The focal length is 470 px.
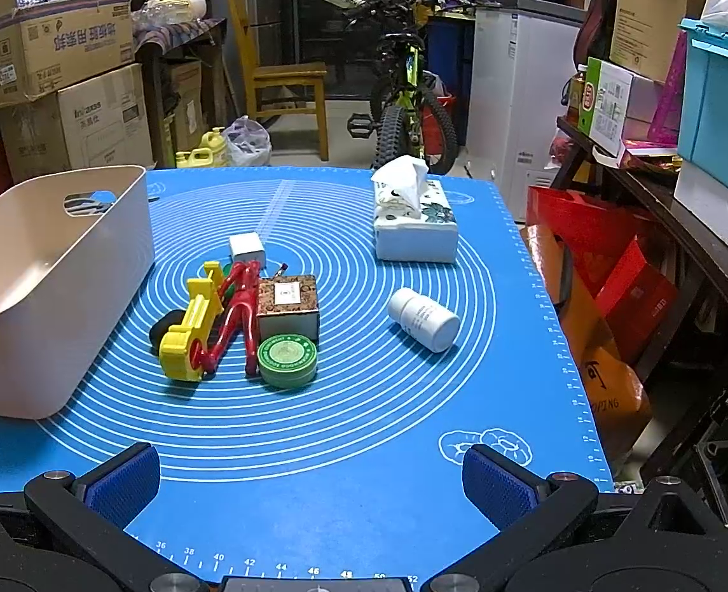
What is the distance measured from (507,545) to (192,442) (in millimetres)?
299

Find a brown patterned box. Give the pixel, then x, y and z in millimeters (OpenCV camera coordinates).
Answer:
(288, 302), at (-65, 5, 403)

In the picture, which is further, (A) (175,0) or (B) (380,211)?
(A) (175,0)

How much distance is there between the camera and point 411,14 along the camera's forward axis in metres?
1.475

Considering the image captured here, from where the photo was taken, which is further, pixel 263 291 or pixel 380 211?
pixel 380 211

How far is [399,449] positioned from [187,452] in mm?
153

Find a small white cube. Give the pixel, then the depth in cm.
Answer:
(247, 246), 51.6 cm

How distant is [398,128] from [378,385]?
778 millimetres

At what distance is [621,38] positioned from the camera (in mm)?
950

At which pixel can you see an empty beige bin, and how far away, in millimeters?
[23,299], 264 millimeters

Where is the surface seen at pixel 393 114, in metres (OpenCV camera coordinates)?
(0.073, -0.417, 1.040)

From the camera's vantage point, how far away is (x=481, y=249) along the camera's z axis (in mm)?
574

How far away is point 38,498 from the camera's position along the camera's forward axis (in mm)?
67

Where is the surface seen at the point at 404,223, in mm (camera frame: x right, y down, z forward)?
(44, -79, 513)

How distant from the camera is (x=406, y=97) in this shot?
1305 mm

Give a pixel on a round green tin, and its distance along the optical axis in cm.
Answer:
(288, 359), 37.0 cm

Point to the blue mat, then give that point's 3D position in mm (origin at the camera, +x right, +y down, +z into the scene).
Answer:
(321,452), at (-29, 109, 318)

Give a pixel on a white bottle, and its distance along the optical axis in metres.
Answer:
[422, 318], 0.401 metres

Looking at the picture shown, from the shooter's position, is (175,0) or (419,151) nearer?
(419,151)

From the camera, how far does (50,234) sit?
0.507 metres

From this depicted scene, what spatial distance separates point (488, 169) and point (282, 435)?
1.652 m

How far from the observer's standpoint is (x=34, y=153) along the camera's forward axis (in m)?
0.974

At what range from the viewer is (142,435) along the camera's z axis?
320mm
